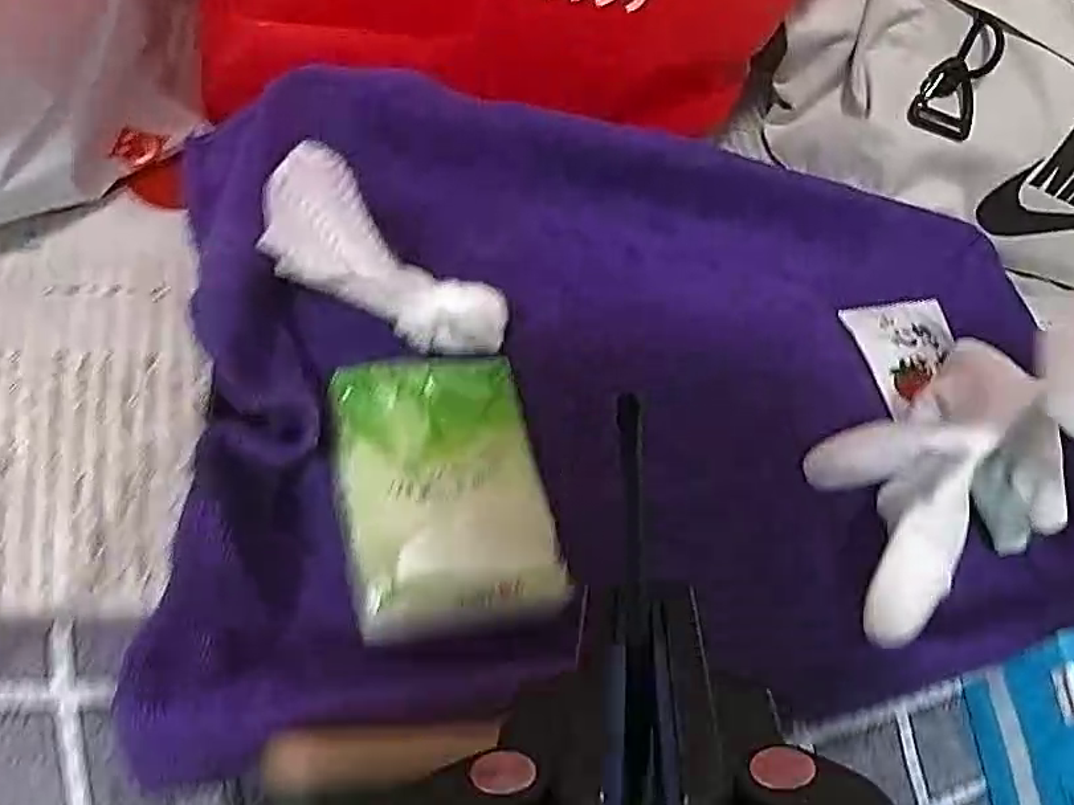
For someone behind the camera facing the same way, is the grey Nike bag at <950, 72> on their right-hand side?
yes
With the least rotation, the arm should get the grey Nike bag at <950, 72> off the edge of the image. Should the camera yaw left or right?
left
